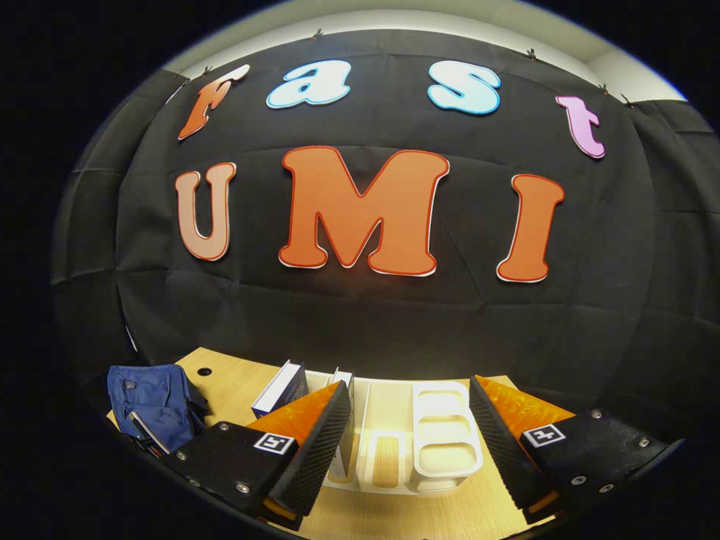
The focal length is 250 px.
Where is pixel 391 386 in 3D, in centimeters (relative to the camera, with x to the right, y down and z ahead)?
(4.7, 22.9, 36.8)

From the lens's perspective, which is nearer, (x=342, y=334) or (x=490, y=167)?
(x=490, y=167)

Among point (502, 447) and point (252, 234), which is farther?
point (252, 234)

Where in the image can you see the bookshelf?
(396, 439)

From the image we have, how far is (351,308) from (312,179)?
0.33 metres

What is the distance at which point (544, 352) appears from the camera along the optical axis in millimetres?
478

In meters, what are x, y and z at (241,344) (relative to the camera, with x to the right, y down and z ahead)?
(-0.362, 0.244, 0.624)

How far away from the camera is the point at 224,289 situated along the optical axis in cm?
57.7

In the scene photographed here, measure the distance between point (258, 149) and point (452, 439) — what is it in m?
0.72

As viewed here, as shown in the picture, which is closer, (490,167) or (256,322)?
(490,167)

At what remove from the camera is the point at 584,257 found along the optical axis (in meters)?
0.39

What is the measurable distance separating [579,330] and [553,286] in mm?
220

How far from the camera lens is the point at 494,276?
17.51 inches

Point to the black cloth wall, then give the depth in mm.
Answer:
(384,315), 531 mm

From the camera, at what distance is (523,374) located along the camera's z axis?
51.1cm

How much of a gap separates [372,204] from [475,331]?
39.8 cm

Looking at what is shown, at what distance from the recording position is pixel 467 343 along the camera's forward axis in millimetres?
513

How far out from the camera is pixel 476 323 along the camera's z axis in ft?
1.61

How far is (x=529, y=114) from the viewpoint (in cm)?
31.6
